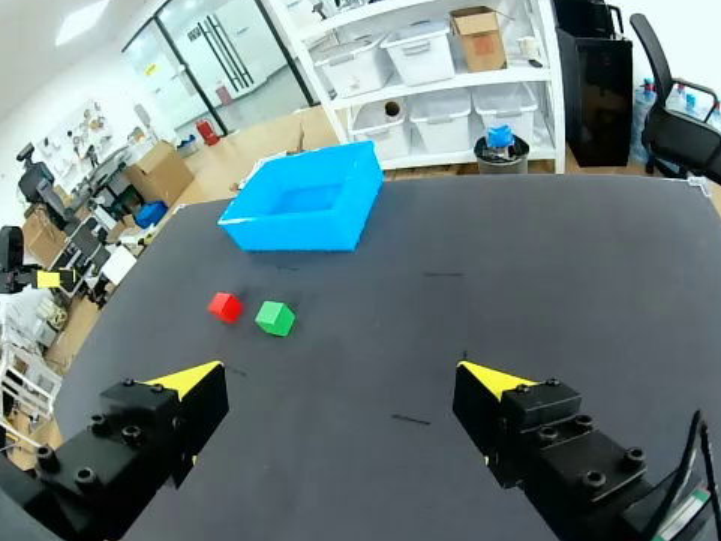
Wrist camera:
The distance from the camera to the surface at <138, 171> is 270cm.
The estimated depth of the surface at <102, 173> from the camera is 289cm.
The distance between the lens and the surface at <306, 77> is 303cm.
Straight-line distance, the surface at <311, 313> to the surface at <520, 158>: 118cm.
